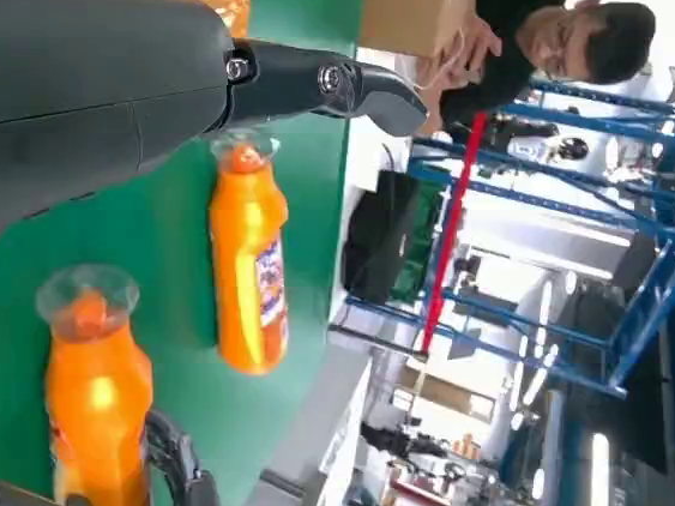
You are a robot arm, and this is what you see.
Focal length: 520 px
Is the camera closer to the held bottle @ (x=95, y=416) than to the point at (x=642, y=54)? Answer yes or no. yes
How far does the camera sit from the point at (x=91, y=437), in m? 0.323 metres
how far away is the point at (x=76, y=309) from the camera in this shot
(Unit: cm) 31.2 centimetres
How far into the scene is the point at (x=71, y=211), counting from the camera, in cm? 33.2 centimetres
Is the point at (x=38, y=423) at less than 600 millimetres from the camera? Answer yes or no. yes
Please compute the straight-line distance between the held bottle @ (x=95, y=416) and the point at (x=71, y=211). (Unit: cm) 13.6 centimetres
